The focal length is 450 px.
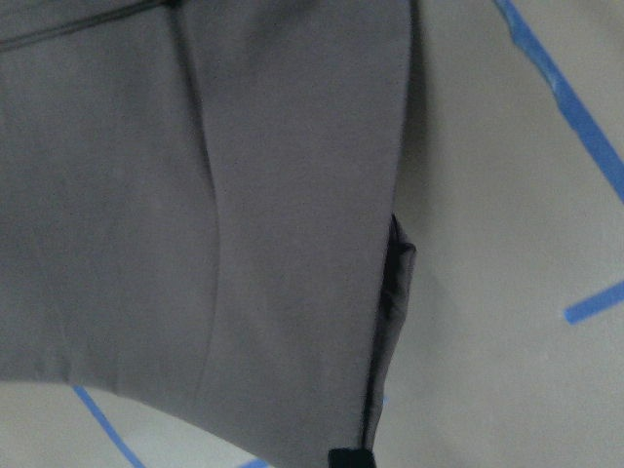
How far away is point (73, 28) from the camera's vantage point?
0.266 meters

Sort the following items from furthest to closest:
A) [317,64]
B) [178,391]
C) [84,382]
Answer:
[84,382]
[178,391]
[317,64]

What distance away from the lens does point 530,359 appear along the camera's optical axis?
0.258 m

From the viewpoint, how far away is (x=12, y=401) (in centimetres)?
38.3

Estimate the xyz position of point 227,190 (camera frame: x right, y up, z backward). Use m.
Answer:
(-0.049, 0.024, -0.260)

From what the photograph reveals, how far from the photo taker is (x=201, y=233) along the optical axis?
0.905 ft

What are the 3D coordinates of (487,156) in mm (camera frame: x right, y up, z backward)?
(92, 40, -237)

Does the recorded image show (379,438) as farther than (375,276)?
Yes

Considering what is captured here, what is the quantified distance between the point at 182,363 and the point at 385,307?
0.484ft

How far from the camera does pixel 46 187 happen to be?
299 millimetres

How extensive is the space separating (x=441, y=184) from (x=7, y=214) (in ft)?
0.948

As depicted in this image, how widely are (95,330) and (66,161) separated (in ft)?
0.385

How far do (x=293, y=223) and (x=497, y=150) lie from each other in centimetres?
11.4

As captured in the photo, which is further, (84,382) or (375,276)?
(84,382)

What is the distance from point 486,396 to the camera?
272mm

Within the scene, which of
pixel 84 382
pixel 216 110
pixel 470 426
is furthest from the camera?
pixel 84 382

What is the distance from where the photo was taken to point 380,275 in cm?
23.4

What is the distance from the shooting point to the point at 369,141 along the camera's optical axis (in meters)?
0.232

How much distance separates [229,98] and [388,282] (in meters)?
0.133

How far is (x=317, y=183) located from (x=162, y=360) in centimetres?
16.7

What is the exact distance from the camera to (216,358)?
0.929 feet

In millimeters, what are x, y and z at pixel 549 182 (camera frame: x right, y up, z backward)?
(122, 26, -233)

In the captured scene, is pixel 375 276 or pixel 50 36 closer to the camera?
pixel 375 276
